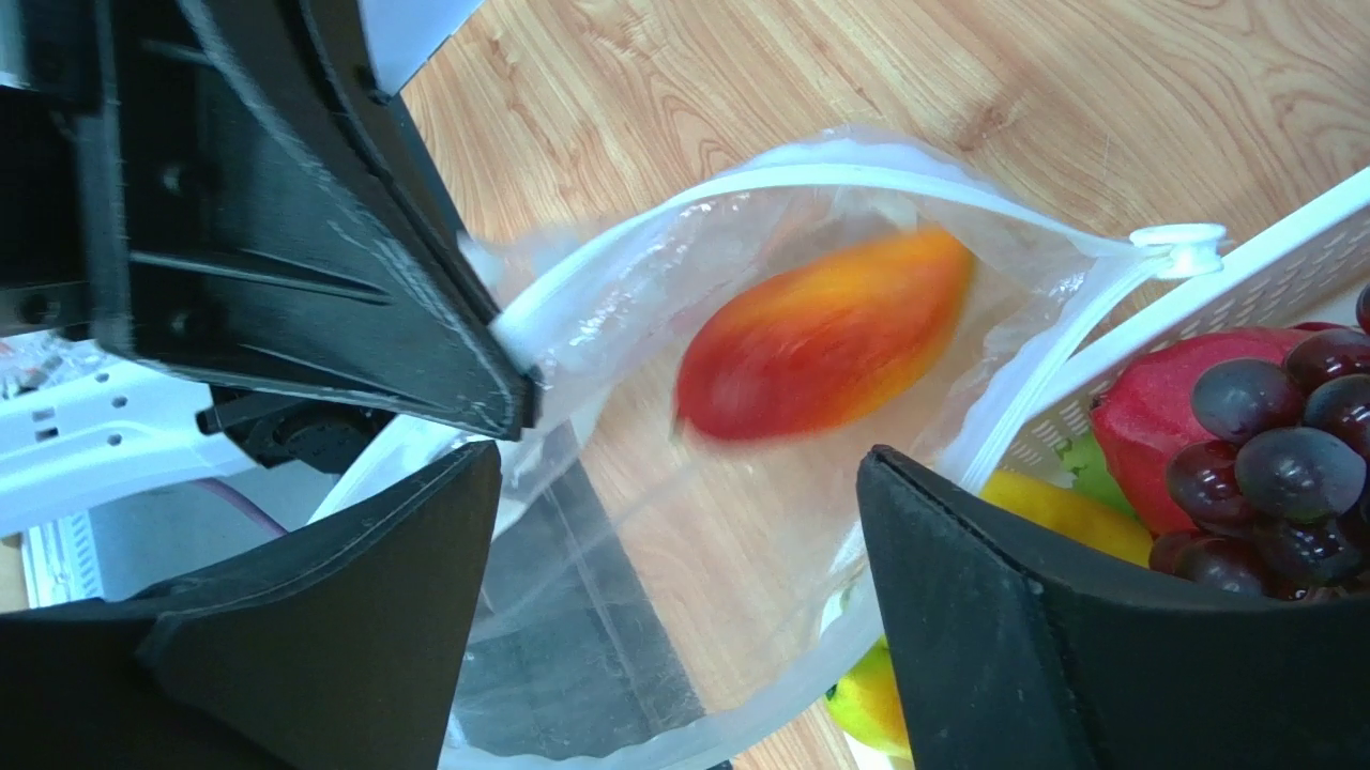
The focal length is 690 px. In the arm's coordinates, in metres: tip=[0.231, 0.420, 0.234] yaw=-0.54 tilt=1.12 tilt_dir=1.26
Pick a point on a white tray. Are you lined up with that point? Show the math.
White tray: at (1238, 298)
Where the gripper would land if lowered vertically: (866, 490)
Gap right in the picture ≈ 0.138 m
Gap up in the picture ≈ 0.057 m
Picture right, in the arm's axes = (cos(yaw), sin(yaw)) = (cos(-0.54), sin(-0.54)) = (0.858, -0.514)
Picture up, in the arm's axes = (-sin(yaw), cos(yaw)) = (0.514, 0.858)
Move = gap right · picture right + gap up · picture up = 0.138 · (0.858, -0.514) + 0.057 · (0.514, 0.858) = (0.148, -0.022) m
Target = tip + move = (0.231, 0.420) + (0.148, -0.022) = (0.379, 0.398) m
Distance to move = √(0.148² + (-0.022)²) = 0.150 m
Lined up (within 0.02 m)? 0.150 ≥ 0.02, so no
